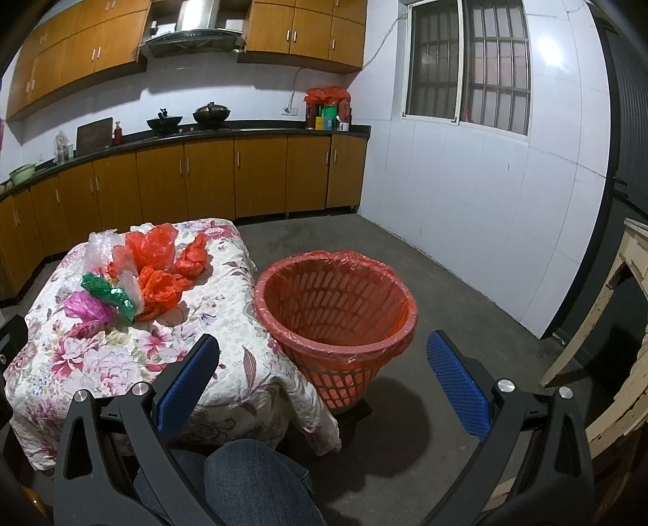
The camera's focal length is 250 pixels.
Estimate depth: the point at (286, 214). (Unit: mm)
2132 millimeters
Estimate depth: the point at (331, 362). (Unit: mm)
316 millimeters
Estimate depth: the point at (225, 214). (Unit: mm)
1846 millimeters
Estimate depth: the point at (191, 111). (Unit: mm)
1724 millimeters
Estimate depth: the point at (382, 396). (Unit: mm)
763 millimeters
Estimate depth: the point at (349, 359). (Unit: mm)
309 millimeters
